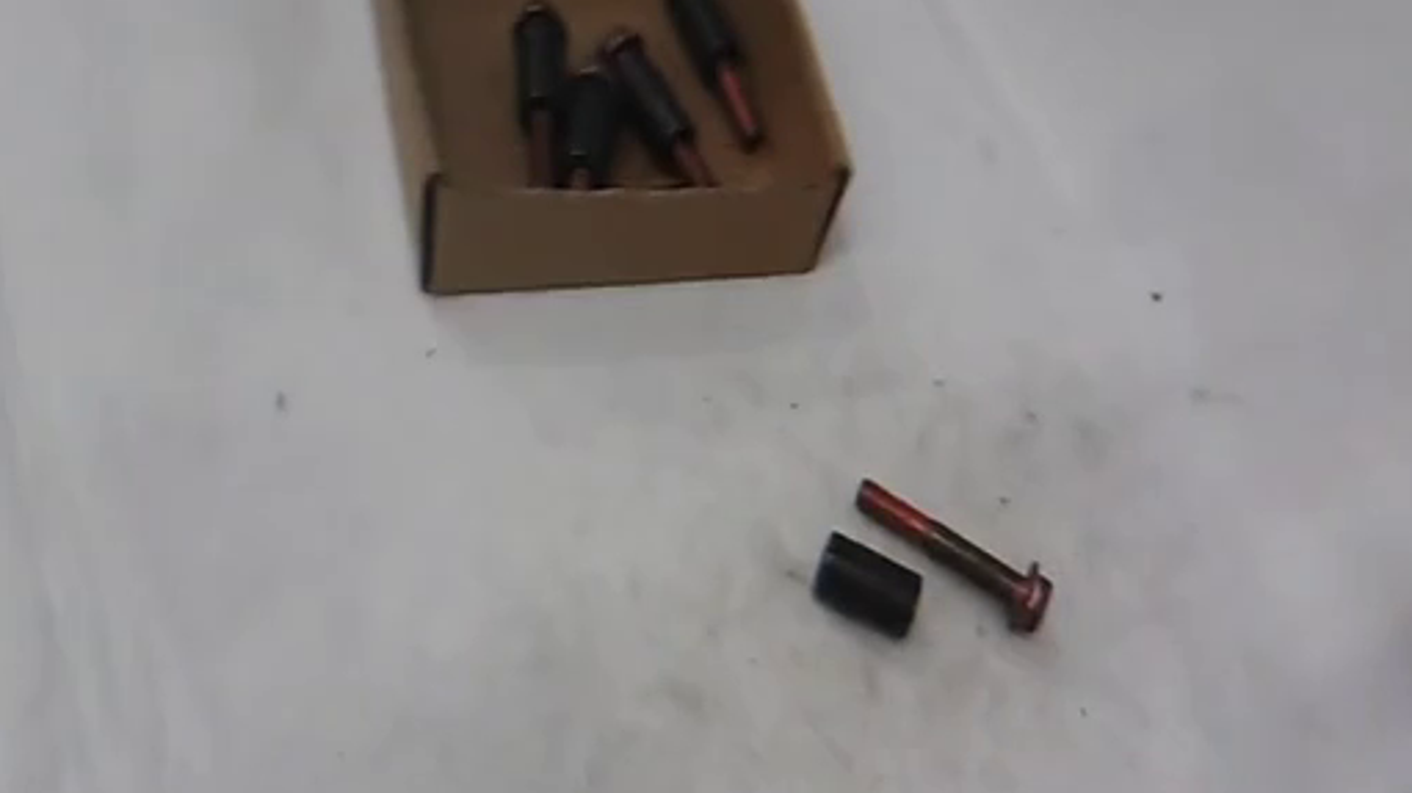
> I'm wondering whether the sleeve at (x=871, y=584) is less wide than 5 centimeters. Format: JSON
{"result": true}
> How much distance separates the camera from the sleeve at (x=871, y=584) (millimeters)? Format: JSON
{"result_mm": 357}
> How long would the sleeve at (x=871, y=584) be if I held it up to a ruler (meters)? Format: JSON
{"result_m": 0.028}
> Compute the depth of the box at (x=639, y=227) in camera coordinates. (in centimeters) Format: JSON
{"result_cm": 38.5}
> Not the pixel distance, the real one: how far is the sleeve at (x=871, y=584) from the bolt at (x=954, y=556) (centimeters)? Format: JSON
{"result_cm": 3.3}
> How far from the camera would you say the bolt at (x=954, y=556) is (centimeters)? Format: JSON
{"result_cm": 37.9}
